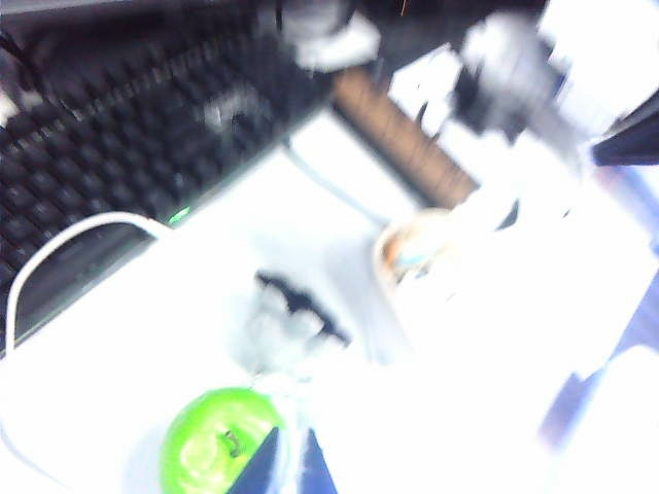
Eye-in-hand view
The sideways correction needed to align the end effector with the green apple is 0.061 metres left.
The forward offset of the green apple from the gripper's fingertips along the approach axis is 0.112 metres.
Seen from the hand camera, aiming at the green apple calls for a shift down.
